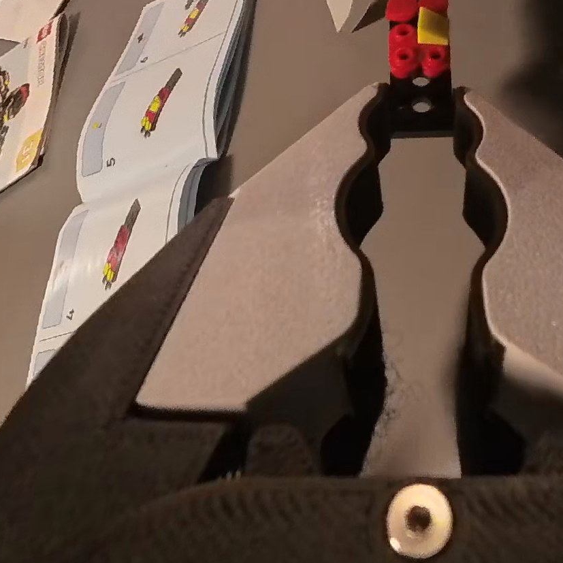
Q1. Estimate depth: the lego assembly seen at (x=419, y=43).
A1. 0.128 meters

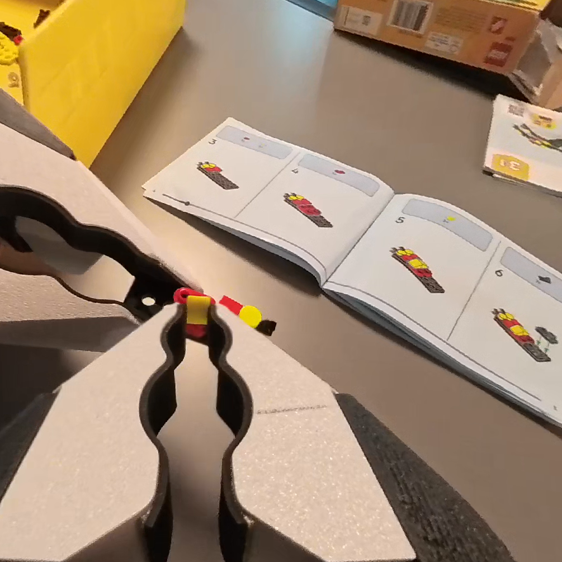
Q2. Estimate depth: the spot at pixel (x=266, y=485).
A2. 0.072 meters

